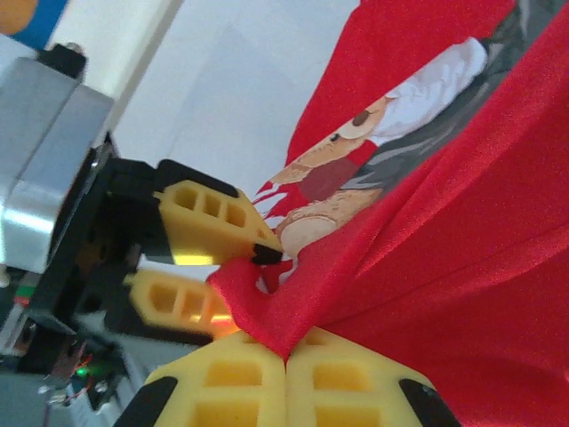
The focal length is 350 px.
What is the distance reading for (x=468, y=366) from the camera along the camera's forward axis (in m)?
0.203

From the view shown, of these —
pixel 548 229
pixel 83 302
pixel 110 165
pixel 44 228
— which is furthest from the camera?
pixel 548 229

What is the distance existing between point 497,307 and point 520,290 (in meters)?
0.016

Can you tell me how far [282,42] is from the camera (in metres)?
0.403

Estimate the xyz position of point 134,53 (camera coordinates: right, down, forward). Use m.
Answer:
(-0.271, -0.292, 0.634)

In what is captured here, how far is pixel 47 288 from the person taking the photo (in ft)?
0.379

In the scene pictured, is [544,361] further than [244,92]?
No

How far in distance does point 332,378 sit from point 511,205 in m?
0.195

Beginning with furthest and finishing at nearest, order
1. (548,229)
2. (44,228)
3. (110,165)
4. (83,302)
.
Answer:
(548,229) > (110,165) > (83,302) > (44,228)

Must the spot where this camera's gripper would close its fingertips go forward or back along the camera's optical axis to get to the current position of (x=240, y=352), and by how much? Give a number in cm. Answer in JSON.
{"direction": "back", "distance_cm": 2.1}

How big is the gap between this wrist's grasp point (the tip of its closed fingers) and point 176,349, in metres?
0.054

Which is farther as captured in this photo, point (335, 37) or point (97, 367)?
point (97, 367)

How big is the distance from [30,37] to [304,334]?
0.670 m

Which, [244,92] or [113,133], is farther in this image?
[113,133]

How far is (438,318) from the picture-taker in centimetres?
21.2

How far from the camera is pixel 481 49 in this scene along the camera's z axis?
248 millimetres

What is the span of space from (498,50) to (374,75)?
98 millimetres

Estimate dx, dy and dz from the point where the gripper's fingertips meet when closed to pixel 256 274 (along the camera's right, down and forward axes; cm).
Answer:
(-1.4, -0.4, 7.5)

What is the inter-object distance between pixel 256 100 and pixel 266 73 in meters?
0.035

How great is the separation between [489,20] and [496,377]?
9.65 inches

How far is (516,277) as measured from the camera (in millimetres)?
203

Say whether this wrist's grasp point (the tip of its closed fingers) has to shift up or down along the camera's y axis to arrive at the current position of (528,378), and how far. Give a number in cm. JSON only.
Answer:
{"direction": "down", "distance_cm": 5.7}

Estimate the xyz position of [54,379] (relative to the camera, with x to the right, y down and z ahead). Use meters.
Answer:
(-0.087, 0.063, 0.132)

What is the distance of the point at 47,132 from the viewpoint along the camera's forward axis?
82 mm

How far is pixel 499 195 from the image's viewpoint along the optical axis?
212 millimetres

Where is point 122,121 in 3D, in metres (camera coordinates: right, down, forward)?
(-0.280, -0.161, 0.607)

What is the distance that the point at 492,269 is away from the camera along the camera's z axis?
209 mm
